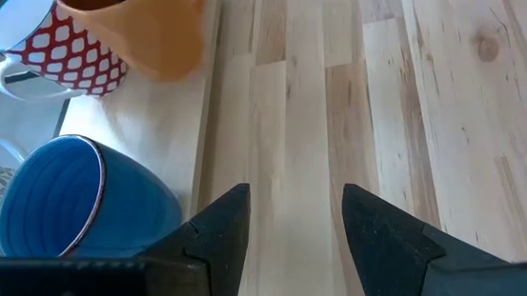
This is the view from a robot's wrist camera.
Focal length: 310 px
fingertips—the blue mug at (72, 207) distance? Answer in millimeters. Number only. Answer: 212
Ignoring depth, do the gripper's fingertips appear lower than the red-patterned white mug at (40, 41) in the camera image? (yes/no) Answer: Yes.
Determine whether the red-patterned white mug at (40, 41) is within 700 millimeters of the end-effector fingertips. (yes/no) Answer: Yes.
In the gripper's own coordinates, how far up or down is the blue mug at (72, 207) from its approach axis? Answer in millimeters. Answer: 72 down
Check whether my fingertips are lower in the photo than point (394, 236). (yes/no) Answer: No.
